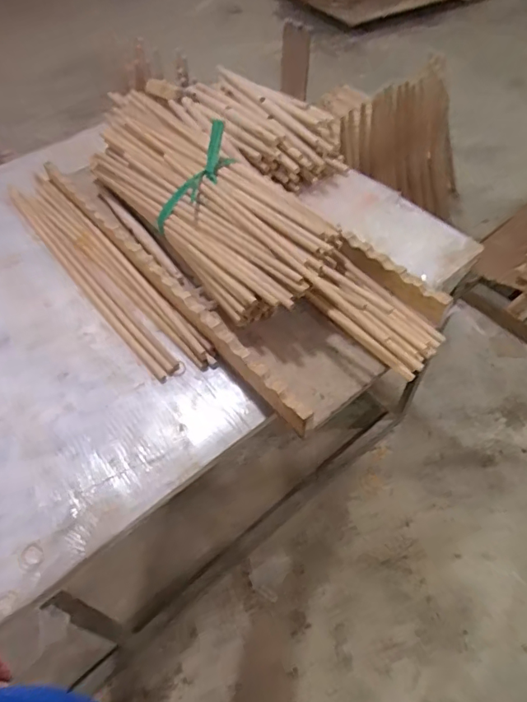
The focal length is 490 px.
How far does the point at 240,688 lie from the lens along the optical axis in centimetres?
124.2

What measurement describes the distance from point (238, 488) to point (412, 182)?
4.239 feet

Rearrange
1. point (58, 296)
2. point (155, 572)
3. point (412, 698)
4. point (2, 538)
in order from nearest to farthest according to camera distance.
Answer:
point (2, 538) < point (58, 296) < point (412, 698) < point (155, 572)

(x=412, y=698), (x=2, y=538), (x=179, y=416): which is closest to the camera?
(x=2, y=538)

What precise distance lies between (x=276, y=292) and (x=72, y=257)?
49.3 centimetres

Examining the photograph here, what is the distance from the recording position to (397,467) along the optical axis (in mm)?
1569

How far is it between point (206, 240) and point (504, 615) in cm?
122.2

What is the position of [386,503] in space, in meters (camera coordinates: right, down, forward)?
(0.368, 0.454, 1.497)

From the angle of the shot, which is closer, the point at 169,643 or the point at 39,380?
the point at 39,380

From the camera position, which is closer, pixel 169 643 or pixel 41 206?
pixel 41 206

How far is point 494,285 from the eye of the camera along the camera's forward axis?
1881 mm

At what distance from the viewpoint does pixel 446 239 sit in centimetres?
102.3

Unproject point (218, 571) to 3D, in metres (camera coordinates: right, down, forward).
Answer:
(-0.124, 0.607, 1.375)

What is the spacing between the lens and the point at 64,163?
1246 mm

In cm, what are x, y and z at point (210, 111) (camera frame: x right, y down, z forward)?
(-12.9, -58.4, 116.4)

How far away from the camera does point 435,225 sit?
1.054 m

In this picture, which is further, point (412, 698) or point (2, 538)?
point (412, 698)

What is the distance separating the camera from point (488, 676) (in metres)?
1.243

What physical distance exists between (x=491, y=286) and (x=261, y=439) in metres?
1.066

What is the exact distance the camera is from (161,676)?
1.248 meters

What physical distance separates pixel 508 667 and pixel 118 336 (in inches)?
48.43

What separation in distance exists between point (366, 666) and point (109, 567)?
0.726 meters

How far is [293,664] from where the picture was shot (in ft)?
4.162
